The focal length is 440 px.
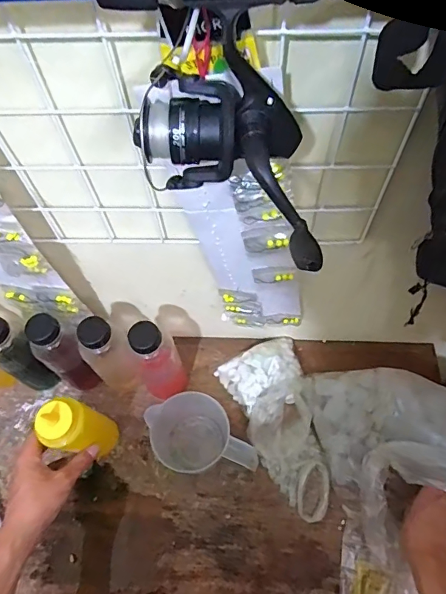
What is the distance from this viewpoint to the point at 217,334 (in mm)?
752

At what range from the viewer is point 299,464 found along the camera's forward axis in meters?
0.63

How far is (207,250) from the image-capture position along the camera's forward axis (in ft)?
1.58

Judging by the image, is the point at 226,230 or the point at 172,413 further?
the point at 172,413

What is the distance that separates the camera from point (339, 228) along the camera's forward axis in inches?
18.28

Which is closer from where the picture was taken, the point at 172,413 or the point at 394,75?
the point at 394,75

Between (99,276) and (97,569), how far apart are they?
50.6 cm

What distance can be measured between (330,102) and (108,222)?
0.26 meters

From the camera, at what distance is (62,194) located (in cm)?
43.7

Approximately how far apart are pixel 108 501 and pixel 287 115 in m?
0.58

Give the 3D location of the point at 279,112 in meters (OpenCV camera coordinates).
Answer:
(0.035, -0.116, 0.277)

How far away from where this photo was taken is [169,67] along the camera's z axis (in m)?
0.28

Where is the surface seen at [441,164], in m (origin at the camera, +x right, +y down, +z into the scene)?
(0.152, -0.092, 0.305)

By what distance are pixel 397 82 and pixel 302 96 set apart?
10.7 cm

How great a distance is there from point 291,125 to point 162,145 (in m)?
0.09

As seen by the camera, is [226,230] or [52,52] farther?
[226,230]

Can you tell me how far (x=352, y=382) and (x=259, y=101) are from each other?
1.571 feet

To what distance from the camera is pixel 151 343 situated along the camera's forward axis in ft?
1.80

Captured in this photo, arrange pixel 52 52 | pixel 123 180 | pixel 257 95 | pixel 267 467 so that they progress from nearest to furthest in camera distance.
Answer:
pixel 257 95
pixel 52 52
pixel 123 180
pixel 267 467

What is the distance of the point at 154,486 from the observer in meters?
0.65

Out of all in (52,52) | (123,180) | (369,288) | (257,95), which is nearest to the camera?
(257,95)

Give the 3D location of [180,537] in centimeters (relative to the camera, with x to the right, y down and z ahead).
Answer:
(-5.9, 33.6, 61.4)

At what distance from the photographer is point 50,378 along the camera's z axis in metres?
0.71
